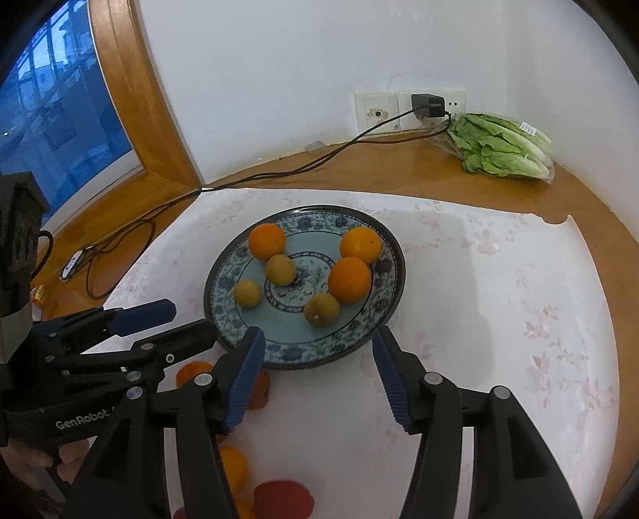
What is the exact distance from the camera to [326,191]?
325 millimetres

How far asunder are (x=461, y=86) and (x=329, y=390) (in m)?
0.614

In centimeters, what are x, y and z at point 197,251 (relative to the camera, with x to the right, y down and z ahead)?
(-15.4, -2.2, 28.2)

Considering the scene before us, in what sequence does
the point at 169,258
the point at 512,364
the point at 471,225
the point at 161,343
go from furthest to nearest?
the point at 169,258
the point at 471,225
the point at 512,364
the point at 161,343

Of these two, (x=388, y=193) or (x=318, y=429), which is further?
(x=388, y=193)

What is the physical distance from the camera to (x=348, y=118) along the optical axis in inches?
16.22

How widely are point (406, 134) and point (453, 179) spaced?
19.8 cm

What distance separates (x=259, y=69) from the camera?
31.2cm

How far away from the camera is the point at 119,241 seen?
38.2cm

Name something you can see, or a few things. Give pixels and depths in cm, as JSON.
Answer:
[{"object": "blue patterned plate", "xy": [224, 316], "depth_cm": 19.6}]

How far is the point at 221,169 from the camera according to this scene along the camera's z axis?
0.434m

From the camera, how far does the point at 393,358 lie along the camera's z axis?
0.090 m

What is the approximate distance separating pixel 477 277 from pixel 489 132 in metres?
0.282

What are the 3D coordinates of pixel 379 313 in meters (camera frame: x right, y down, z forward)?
(0.042, 0.032, 0.171)

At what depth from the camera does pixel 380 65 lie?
0.337 m

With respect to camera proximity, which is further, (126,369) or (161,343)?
(161,343)

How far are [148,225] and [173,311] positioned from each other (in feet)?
1.102

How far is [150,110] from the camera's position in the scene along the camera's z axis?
0.951 feet
